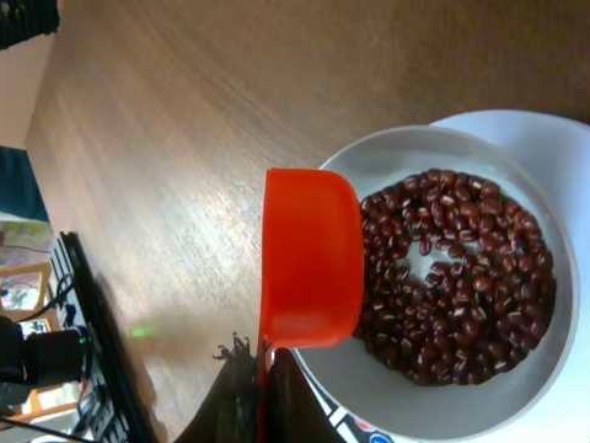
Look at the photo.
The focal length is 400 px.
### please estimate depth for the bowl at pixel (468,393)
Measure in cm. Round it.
17 cm

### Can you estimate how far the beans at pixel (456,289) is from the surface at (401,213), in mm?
42 mm

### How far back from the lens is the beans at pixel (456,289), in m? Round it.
0.18 m

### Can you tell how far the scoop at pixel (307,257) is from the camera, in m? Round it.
0.11 m

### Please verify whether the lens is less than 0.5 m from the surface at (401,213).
Yes

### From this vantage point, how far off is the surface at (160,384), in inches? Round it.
16 in

